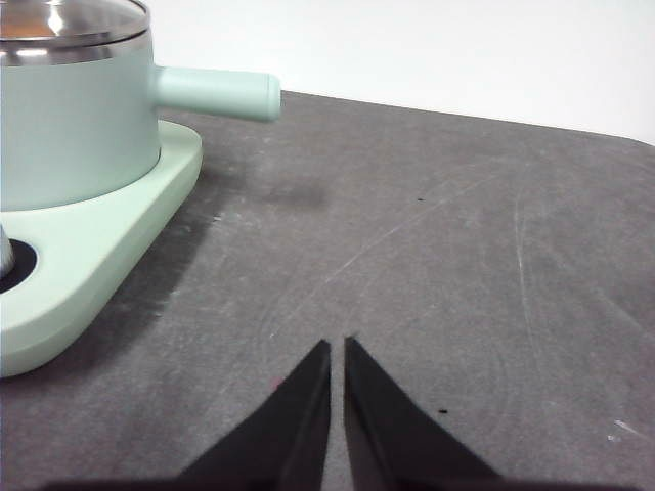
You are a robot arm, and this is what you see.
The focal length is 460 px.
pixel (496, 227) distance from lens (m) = 0.427
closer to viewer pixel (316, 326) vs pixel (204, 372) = pixel (204, 372)
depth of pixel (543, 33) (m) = 0.627
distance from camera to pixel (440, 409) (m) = 0.253
